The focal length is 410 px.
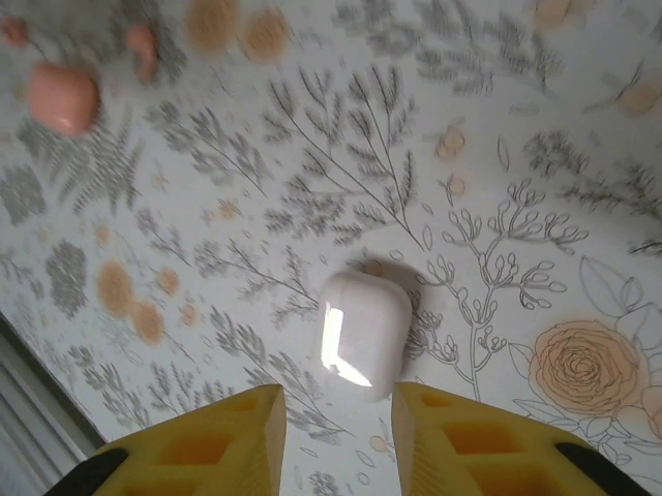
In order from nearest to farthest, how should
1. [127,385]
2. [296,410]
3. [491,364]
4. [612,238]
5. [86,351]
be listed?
1. [612,238]
2. [491,364]
3. [296,410]
4. [127,385]
5. [86,351]

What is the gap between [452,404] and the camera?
7.8 centimetres

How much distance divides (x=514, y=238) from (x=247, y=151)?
0.482 ft

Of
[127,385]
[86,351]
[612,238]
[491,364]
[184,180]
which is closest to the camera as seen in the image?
[612,238]

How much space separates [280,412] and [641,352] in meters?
0.143

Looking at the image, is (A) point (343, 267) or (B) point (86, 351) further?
(B) point (86, 351)

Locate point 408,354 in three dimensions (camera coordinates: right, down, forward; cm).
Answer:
(3.6, 5.1, 19.4)

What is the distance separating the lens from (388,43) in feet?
0.613

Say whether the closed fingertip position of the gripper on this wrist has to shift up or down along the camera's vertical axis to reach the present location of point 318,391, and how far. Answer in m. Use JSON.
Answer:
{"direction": "down", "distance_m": 0.042}

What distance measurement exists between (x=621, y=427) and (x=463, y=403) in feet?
0.404

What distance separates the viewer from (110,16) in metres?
0.273

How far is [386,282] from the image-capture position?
183 millimetres

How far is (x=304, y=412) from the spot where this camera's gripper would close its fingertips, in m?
0.143

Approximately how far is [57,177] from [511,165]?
328mm

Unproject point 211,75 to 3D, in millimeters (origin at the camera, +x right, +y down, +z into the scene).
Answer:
(-72, -101, 237)

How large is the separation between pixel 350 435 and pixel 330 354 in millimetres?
55

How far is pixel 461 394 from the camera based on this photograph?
18.3 centimetres

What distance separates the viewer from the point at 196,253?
0.252 m

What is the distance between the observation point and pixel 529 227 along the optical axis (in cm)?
16.6

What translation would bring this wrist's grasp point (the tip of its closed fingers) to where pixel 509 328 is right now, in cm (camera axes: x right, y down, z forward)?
(7.4, -0.1, 7.9)

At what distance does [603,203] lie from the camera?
0.153 metres

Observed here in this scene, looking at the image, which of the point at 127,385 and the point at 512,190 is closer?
the point at 512,190

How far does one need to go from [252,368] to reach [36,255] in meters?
0.235

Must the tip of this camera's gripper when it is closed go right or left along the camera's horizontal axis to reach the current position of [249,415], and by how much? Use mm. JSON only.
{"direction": "left", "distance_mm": 17}

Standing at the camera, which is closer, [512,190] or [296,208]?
[512,190]

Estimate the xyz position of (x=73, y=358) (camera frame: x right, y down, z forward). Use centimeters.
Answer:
(-21.0, 8.9, 32.3)

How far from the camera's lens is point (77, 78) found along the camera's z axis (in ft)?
0.899
